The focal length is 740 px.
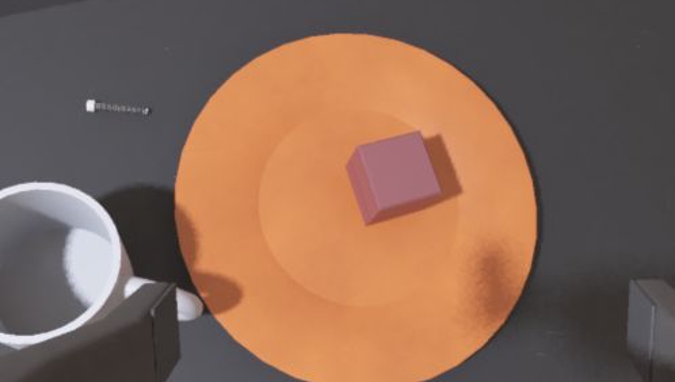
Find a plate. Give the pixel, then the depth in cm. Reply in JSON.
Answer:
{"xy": [309, 230], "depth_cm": 41.7}

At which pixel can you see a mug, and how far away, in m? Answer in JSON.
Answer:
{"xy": [39, 266], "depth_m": 0.389}

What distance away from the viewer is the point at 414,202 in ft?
1.306

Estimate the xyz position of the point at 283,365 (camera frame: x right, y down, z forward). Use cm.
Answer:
(-2.6, 8.8, 38.4)

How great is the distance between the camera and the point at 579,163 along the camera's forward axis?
1.522 feet

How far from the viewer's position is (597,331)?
434mm

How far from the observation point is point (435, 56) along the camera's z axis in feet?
1.534

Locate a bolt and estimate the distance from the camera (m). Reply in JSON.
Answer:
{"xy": [113, 107], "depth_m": 0.418}

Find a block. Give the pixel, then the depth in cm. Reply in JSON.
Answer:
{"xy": [392, 178], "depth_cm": 39.4}

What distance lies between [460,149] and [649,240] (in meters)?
0.137

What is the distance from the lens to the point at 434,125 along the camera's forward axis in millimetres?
445

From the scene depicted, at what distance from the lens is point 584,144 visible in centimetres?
46.9

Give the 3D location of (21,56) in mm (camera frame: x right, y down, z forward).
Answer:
(-174, -75, 421)

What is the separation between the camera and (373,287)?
414 mm

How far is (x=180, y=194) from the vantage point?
15.71 inches
